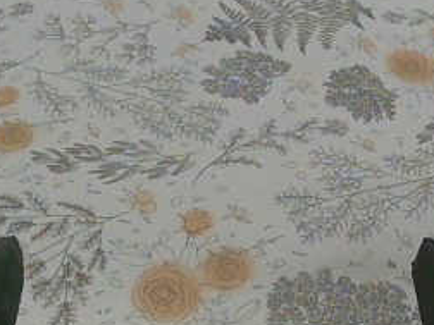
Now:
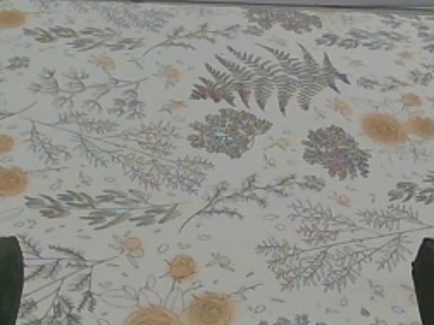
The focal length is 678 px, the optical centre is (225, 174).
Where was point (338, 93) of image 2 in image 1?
[362, 30]
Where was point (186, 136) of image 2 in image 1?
[200, 81]
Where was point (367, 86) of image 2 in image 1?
[394, 21]
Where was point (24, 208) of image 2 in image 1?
[31, 164]
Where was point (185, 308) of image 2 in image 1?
[200, 265]
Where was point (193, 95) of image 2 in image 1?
[207, 37]
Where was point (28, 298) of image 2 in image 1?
[36, 258]
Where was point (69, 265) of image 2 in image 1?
[78, 222]
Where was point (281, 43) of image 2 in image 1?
out of view
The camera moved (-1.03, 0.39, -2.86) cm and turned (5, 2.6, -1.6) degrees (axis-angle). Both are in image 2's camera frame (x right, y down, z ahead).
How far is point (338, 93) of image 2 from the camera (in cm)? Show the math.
Match in image 1: (362, 30)
Lens distortion: small
Without the rotation = (362, 30) rotated by (-5, -2.6, 1.6) degrees = (332, 95)
Shift in x = 332 − 338 = -6 px, too small to triangulate
Depth ≈ 61.7 cm
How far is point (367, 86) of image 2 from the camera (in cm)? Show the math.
Match in image 1: (394, 21)
Lens distortion: small
Without the rotation = (394, 21) rotated by (-5, -2.6, 1.6) degrees = (363, 88)
Shift in x = 363 − 367 = -4 px, too small to triangulate
Depth ≈ 63.2 cm
